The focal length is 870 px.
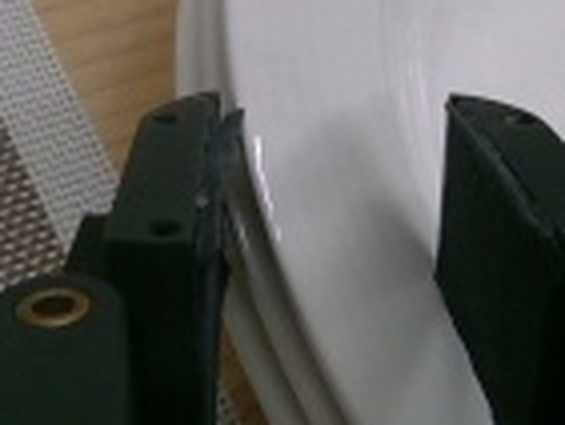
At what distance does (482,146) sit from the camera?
8.8 centimetres

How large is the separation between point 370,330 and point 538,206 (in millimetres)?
25

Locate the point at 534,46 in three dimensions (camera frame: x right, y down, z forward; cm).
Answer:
(5.2, -3.4, 17.7)

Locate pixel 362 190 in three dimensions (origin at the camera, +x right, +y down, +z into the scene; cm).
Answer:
(0.9, -0.3, 10.1)

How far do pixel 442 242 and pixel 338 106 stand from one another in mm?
20

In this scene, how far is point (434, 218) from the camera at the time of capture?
10.6 cm

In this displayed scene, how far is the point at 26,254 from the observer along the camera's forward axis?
14.1 cm

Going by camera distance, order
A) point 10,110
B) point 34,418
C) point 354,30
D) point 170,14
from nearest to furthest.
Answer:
point 34,418
point 354,30
point 10,110
point 170,14

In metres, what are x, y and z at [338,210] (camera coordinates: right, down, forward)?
(0.006, 0.000, 0.098)

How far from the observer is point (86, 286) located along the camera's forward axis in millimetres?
71

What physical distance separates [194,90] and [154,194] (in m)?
0.030

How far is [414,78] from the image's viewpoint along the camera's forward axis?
0.497 feet

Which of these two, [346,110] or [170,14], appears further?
[170,14]

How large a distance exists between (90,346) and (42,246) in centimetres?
8.2

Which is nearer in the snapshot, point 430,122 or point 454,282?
point 454,282

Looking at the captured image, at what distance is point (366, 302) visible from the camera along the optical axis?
9.5 centimetres

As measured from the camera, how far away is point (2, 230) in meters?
0.141

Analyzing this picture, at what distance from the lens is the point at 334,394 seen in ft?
0.297

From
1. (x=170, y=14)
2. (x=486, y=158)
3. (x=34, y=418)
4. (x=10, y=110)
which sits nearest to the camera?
(x=34, y=418)

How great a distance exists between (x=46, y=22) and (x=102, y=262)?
9.4cm

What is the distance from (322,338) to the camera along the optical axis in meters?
0.091

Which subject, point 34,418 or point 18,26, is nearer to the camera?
point 34,418
